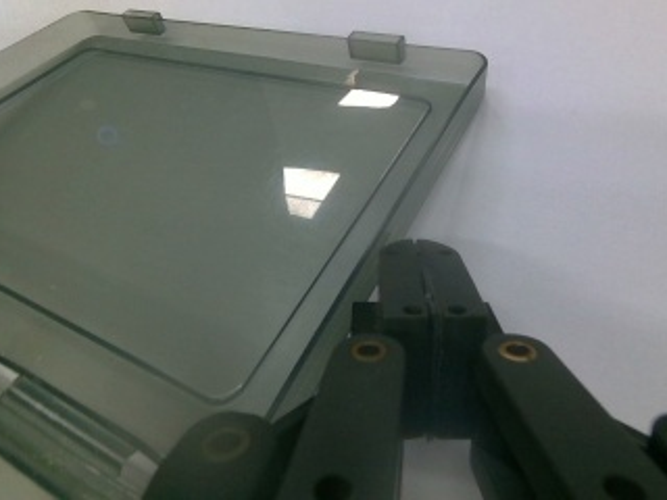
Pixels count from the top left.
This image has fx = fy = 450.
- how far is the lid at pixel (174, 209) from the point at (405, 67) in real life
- 9.2 cm.
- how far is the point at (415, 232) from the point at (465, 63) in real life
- 7.6 cm.
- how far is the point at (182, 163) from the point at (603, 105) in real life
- 13.7 cm.
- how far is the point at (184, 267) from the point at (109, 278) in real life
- 2.3 cm.
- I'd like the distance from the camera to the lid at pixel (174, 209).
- 14.3 cm.
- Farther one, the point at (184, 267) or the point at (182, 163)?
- The point at (182, 163).
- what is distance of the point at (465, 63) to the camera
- 15.1 cm.
